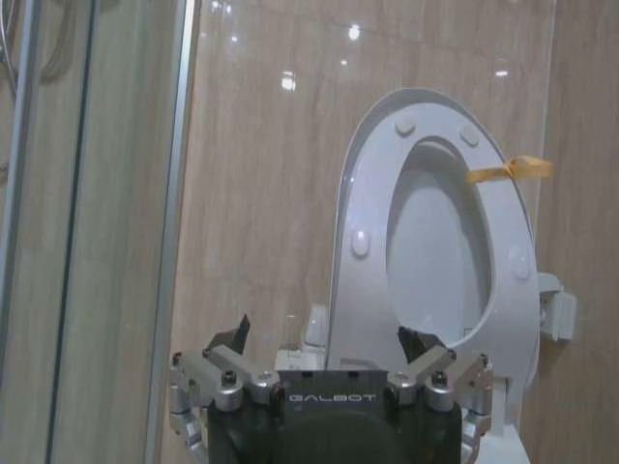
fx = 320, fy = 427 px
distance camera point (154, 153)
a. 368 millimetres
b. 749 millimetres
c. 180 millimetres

b. 749 millimetres

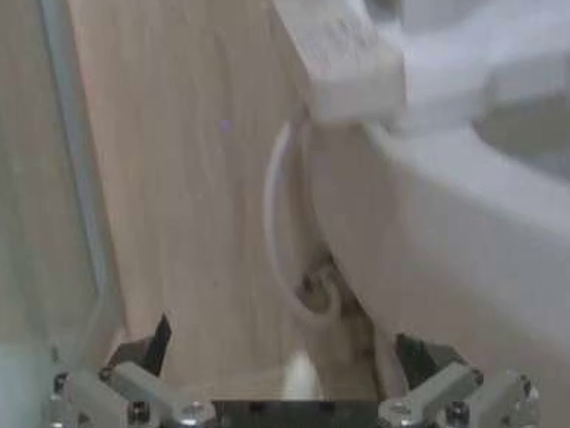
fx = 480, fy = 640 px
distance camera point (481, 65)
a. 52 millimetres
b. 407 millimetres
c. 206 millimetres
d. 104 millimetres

b. 407 millimetres

